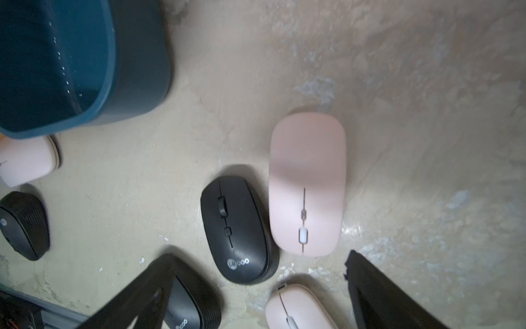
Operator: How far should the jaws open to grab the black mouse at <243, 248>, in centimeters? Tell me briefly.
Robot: Edge to edge, the black mouse at <243, 248> spans 5.7 centimeters.
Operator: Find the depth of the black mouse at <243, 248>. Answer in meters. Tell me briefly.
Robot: The black mouse at <243, 248> sits 0.158 meters from the camera.
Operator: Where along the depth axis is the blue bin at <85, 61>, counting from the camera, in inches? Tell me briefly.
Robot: The distance between the lens and the blue bin at <85, 61> is 7.9 inches.
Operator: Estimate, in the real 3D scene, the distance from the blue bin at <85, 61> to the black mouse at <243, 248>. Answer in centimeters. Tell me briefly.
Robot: The distance from the blue bin at <85, 61> to the black mouse at <243, 248> is 24.9 centimeters.
